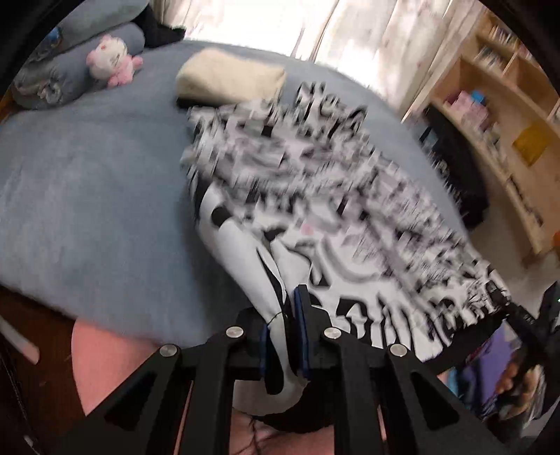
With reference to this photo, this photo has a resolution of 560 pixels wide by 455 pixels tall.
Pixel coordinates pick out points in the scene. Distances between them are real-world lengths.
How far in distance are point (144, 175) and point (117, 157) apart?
0.284 ft

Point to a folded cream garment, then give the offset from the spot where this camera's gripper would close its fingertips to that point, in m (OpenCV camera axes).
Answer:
[226, 77], offset (-0.126, -0.421, 0.275)

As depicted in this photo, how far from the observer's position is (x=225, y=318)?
0.768ft

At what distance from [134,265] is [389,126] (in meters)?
1.005

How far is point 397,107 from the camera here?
1.141 meters

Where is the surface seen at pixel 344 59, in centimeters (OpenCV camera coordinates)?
(42.8, -116.6, 100.7)

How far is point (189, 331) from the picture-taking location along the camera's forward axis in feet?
0.705

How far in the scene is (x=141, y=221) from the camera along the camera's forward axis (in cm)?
25.6

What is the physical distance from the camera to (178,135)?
1.220 feet

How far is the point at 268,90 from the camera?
1.419ft

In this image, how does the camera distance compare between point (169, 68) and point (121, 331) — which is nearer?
point (121, 331)

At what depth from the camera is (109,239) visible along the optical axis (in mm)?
224

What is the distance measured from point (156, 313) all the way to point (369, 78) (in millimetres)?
1685

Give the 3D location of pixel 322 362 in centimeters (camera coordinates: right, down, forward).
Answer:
(1.5, 4.4, 6.6)

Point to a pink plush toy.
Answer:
(112, 60)

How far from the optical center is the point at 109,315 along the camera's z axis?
0.186 m

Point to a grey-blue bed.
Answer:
(88, 195)

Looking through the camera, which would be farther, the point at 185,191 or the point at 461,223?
the point at 461,223

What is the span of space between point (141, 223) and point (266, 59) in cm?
96.1

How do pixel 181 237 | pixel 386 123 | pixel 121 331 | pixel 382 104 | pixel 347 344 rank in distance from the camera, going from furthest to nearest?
pixel 382 104 → pixel 386 123 → pixel 181 237 → pixel 121 331 → pixel 347 344
